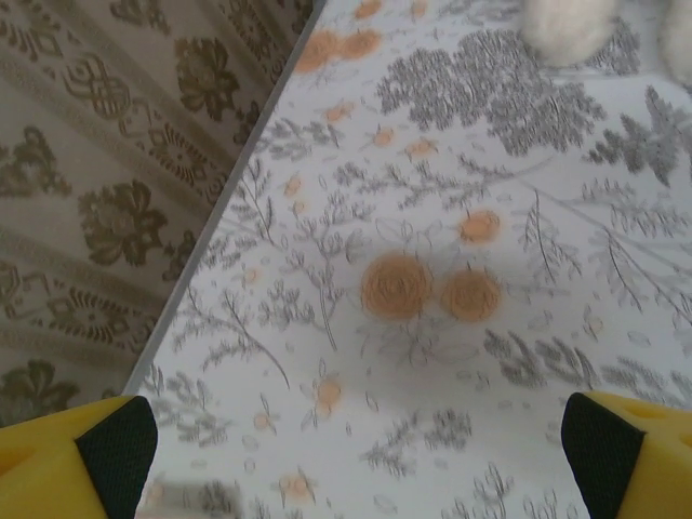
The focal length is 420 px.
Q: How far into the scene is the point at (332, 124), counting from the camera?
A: 30.0 centimetres or so.
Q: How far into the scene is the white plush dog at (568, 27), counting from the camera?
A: 22.6 centimetres or so.
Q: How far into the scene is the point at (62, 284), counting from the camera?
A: 28.4 centimetres or so.
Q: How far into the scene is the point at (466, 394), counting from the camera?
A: 19.6 centimetres or so.
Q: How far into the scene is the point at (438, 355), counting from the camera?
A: 20.8 centimetres or so.
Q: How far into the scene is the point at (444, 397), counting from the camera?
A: 19.9 centimetres or so.
